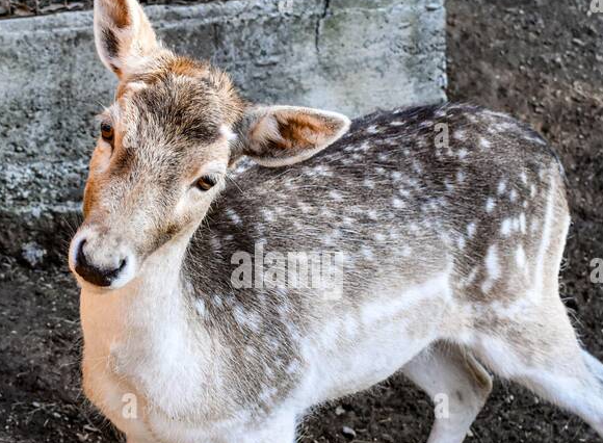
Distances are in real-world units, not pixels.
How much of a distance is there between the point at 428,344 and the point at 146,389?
1.16 metres

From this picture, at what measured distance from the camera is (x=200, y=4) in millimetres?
6396

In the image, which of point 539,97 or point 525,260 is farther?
point 539,97

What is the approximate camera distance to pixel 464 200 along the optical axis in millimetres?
4753

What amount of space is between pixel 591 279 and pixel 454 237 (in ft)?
6.06

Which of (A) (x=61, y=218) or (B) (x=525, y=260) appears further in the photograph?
(A) (x=61, y=218)

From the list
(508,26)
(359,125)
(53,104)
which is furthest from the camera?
(508,26)

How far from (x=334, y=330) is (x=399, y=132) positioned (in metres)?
0.80

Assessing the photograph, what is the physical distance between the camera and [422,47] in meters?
6.58

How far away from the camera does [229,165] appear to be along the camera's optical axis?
13.3 feet

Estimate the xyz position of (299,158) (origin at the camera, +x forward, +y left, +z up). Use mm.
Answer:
(4007, 5, 178)

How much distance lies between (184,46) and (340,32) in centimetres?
72

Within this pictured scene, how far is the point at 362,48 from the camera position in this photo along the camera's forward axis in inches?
256

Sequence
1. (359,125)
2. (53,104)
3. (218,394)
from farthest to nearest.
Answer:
(53,104) > (359,125) > (218,394)

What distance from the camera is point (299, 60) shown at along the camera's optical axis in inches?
255

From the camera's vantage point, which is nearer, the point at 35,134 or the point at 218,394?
the point at 218,394

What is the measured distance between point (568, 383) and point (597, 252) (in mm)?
1703

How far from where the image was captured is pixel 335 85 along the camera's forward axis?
21.5 feet

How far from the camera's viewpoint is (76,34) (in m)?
6.25

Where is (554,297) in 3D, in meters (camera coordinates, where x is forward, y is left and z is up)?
(4.96, -0.89, -0.27)

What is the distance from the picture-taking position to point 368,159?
4752mm

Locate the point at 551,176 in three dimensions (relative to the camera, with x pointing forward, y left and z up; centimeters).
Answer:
(502, -89, 16)

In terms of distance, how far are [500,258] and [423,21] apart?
206 cm
